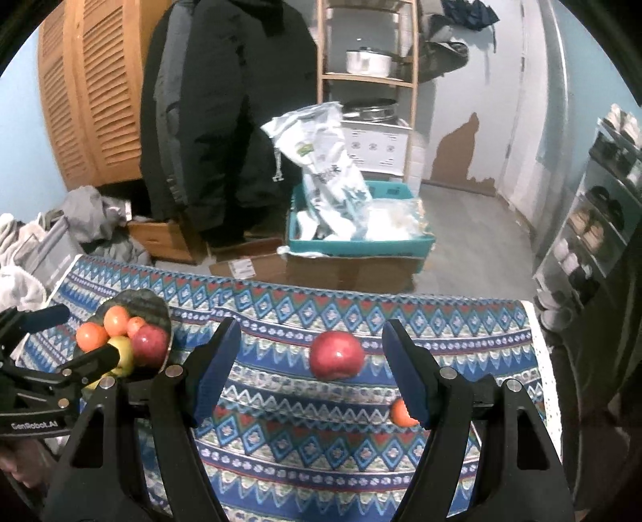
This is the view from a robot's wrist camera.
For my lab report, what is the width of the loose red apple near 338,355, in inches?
~2.7 inches.
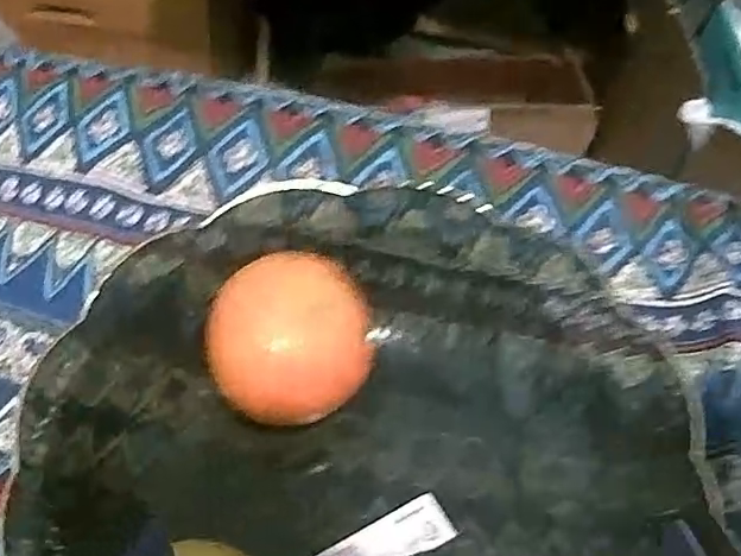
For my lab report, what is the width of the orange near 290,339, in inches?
~2.4 inches.
